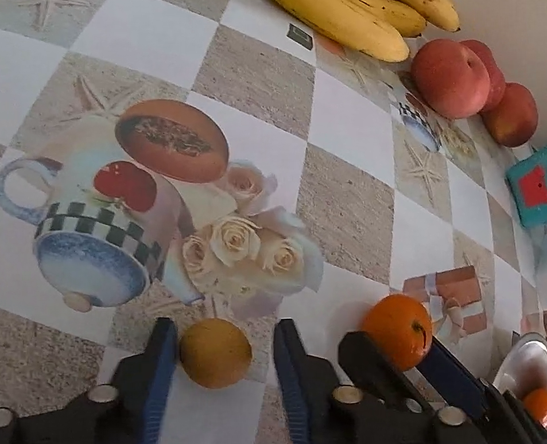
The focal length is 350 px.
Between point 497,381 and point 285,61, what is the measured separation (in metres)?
0.239

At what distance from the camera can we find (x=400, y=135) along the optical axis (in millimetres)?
238

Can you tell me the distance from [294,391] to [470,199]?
0.817ft

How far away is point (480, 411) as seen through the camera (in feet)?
0.439

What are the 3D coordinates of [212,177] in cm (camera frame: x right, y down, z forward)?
(-2.7, -2.0, 15.4)

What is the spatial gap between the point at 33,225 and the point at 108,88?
0.073 meters

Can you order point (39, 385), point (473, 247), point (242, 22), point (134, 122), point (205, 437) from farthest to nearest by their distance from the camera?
point (473, 247)
point (242, 22)
point (134, 122)
point (205, 437)
point (39, 385)

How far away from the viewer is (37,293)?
103mm

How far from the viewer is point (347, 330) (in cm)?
16.4

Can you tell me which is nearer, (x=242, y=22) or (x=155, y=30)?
(x=155, y=30)

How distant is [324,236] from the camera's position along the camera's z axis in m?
0.174

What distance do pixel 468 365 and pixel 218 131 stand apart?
0.727ft

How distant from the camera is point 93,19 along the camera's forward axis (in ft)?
0.487

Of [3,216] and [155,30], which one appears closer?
[3,216]

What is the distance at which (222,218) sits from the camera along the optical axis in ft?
0.493

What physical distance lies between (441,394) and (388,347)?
5.0 cm

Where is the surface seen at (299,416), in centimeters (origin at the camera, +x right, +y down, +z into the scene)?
(0.8, 4.9, 8.0)

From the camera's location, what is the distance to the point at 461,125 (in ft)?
1.031

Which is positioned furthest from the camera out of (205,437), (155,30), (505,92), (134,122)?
(505,92)

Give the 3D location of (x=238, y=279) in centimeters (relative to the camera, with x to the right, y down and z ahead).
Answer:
(-1.4, 2.4, 14.5)

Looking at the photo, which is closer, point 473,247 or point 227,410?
point 227,410

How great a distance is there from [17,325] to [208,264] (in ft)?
0.260

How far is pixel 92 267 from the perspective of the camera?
0.117 metres
